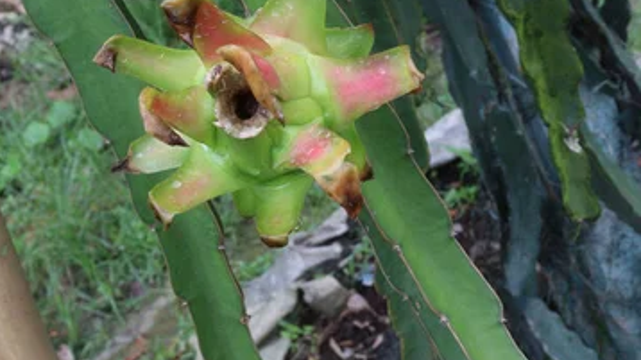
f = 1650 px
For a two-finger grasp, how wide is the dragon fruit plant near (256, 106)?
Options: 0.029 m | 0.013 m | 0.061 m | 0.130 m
0.130 m
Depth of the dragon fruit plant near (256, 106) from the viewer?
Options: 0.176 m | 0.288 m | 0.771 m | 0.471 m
0.771 m
